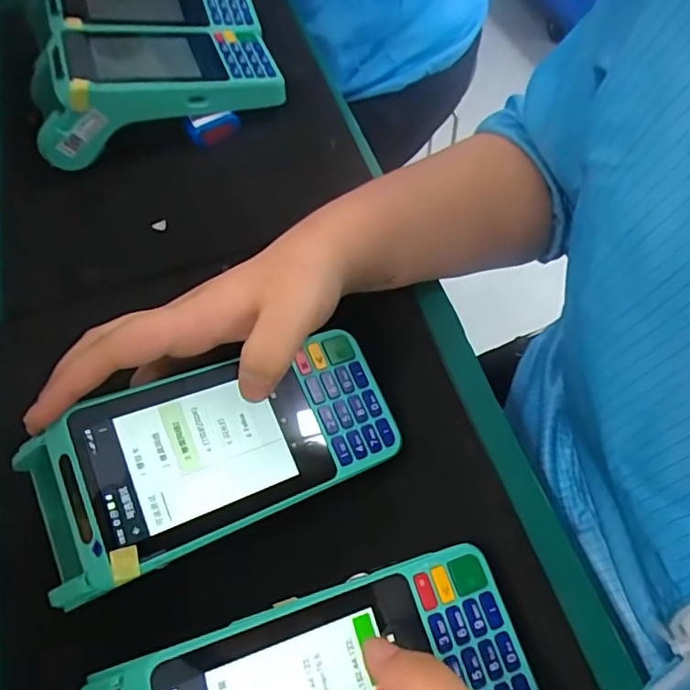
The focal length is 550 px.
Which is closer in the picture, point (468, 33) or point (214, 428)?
point (214, 428)

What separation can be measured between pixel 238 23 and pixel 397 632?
438 millimetres

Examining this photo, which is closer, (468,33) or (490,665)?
(490,665)

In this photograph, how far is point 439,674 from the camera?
0.18 m

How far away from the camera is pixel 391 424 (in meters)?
0.27

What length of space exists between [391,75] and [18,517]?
0.61 metres

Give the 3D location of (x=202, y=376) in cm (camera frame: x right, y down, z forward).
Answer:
(-6.6, 1.5, 25.2)

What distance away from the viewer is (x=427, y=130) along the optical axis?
0.81 m

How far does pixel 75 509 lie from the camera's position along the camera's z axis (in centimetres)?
21.7

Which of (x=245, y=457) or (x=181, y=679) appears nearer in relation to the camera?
(x=181, y=679)

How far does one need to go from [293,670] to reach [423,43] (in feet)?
2.22

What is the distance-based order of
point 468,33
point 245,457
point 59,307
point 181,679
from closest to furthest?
point 181,679 → point 245,457 → point 59,307 → point 468,33

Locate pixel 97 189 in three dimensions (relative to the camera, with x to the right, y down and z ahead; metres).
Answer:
(-0.181, -0.113, 0.400)

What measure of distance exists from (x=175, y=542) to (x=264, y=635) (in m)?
0.05

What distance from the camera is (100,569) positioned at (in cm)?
21.3

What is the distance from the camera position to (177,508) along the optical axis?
228mm

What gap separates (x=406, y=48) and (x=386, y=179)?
42.5 cm

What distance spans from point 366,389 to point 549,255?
0.18m

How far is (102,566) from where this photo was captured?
8.33 inches

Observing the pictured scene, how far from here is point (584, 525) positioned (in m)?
0.30

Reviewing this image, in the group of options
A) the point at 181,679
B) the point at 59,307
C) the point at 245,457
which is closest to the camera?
the point at 181,679

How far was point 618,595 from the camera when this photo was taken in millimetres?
287

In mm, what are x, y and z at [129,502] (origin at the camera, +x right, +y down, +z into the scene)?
(-87, 64, 222)
